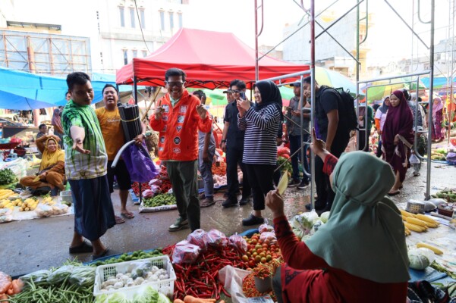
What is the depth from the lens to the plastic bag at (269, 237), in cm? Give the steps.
Edge pixels: (259, 237), (276, 237)
True size parallel to the image plane ≈ 18.7 cm
Size in pixels = 276 − 259 = 17 px
Focal length ≈ 310 px
Distance from the camera = focal length × true size / size in pixels = 310 × 18.7 / 17 = 341.0 cm
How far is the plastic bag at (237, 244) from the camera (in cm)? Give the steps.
Edge pixels: (228, 237), (246, 251)
True size parallel to the image plane ≈ 24.1 cm
Size in pixels = √((246 − 228)² + (251 − 237)²) = 23 px
Distance from the camera = focal length × true size / size in pixels = 310 × 24.1 / 23 = 324.8 cm
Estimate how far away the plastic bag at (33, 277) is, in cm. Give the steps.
Edge pixels: (20, 277), (50, 274)
True size parallel to the image plane ≈ 25.7 cm
Size in pixels = √((50 − 20)² + (277 − 274)²) = 30 px
Distance from the camera = focal length × true size / size in pixels = 310 × 25.7 / 30 = 265.6 cm
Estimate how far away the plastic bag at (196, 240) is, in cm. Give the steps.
Edge pixels: (188, 235), (207, 246)
True size parallel to the image plane ≈ 23.1 cm
Size in pixels = √((207 − 188)² + (246 − 235)²) = 22 px
Distance from the camera = focal length × true size / size in pixels = 310 × 23.1 / 22 = 325.5 cm
